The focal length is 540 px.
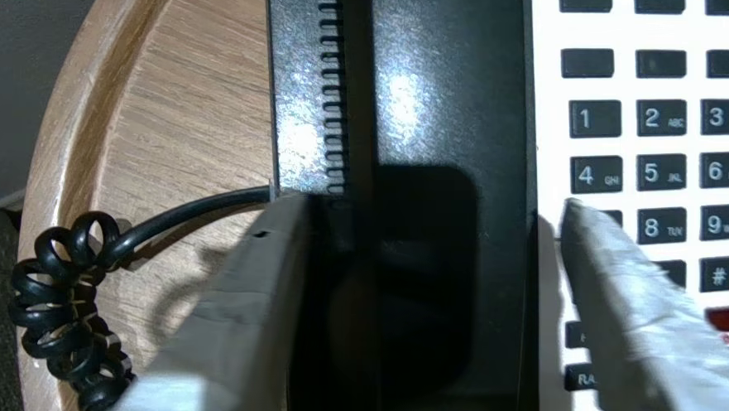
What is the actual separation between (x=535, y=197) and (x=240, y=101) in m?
0.10

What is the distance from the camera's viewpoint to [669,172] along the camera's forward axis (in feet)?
0.50

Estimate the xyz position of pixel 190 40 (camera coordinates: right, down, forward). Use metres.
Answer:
(-0.055, -0.053, 0.178)

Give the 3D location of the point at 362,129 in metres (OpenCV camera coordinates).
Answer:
(0.000, -0.012, 0.090)

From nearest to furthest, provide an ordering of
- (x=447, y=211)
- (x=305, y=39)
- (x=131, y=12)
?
(x=447, y=211) < (x=305, y=39) < (x=131, y=12)

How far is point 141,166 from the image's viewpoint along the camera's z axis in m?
0.17

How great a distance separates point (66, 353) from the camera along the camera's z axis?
156 millimetres

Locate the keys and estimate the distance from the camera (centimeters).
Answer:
[660,174], 15.1 centimeters

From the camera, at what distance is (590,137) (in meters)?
0.15

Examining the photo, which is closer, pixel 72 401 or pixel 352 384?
pixel 352 384

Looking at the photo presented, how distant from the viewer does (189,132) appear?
6.96 inches

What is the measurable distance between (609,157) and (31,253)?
6.73 inches

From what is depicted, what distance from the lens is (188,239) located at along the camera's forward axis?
0.17m

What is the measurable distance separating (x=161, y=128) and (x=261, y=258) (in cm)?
10.8

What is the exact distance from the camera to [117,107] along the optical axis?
0.570ft

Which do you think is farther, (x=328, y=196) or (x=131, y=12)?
(x=131, y=12)

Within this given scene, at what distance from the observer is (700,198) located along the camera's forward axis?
0.15 meters
